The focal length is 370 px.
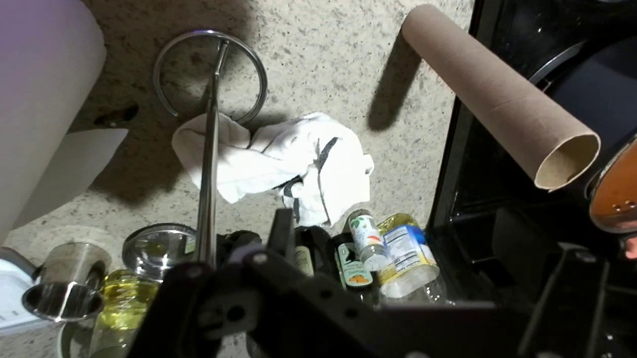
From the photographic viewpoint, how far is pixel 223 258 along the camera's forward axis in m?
0.60

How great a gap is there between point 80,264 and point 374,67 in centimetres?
53.0

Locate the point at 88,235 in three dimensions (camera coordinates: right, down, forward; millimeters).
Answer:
(-362, 89, 591)

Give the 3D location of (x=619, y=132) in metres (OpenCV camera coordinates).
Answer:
(0.333, -0.051, 0.409)

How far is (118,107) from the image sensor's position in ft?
1.52

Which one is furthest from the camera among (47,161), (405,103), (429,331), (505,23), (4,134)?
(405,103)

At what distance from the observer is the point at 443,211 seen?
0.67 metres

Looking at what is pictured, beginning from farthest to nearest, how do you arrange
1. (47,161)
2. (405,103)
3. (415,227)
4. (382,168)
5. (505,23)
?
(415,227), (382,168), (405,103), (505,23), (47,161)

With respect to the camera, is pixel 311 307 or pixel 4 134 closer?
pixel 311 307

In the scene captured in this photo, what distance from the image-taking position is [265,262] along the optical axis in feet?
0.37

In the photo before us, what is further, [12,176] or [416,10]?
[416,10]

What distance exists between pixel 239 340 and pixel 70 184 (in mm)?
387

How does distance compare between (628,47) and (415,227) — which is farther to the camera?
(415,227)

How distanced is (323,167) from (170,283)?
0.43m

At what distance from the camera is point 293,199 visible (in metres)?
0.59

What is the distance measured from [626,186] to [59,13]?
0.72m

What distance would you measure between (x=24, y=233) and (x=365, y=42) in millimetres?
570

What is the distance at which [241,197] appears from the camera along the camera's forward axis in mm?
595

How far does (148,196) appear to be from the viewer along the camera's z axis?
0.56m

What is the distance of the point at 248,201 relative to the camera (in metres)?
0.61

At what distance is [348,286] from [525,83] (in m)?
0.43

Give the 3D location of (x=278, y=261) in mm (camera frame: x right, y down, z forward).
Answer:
(-12, 25, 115)

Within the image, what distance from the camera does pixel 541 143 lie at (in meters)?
0.25
